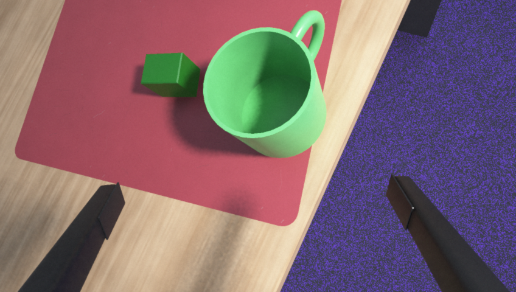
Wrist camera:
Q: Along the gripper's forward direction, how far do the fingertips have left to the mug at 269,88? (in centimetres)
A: Approx. 18.7 centimetres.
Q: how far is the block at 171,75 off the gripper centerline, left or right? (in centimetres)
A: Left: 7.5 centimetres.
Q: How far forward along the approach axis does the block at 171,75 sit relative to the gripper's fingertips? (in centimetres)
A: Approx. 18.9 centimetres.
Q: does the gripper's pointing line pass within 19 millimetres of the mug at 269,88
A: No.
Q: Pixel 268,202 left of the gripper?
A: No.
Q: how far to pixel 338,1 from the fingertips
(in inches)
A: Approx. 9.8 inches.
